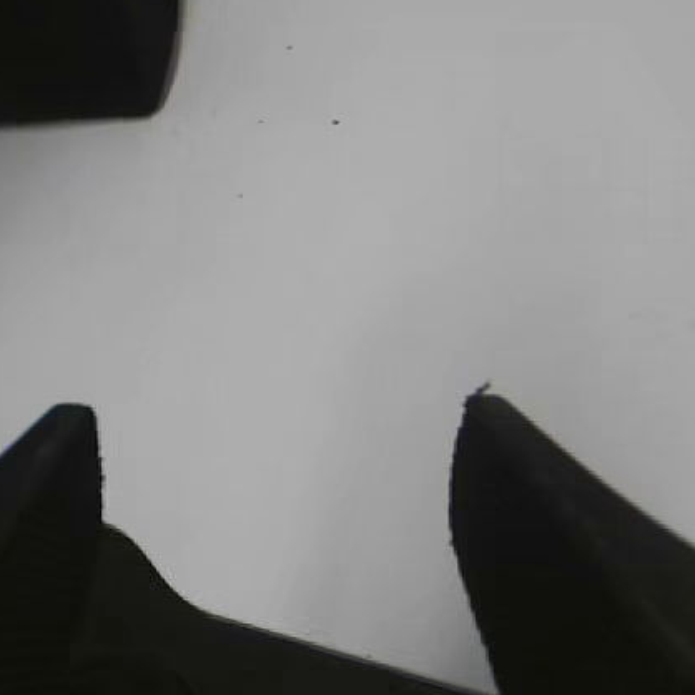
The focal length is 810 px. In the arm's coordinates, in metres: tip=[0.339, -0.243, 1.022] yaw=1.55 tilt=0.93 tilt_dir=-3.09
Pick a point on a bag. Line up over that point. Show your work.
Bag: pixel (0, 25)
Spot straight below the gripper: (326, 640)
Error right in the image: about -0.152 m
Error up in the image: about 0.287 m
Image right, in the arm's axes = (cos(yaw), sin(yaw)) = (cos(1.55), sin(1.55)) = (0.021, 1.000)
Image up, in the arm's axes = (-sin(yaw), cos(yaw)) = (-1.000, 0.021)
Move = error right * image right + error up * image up = -0.152 * (0.021, 1.000) + 0.287 * (-1.000, 0.021) = (-0.290, -0.146) m
Target = tip + move = (0.339, -0.243) + (-0.290, -0.146) = (0.049, -0.389) m
Distance to move = sqrt((-0.290)^2 + (-0.146)^2) = 0.325 m
Lined up before moving (within 0.02 m)? 0.325 >= 0.02, so no
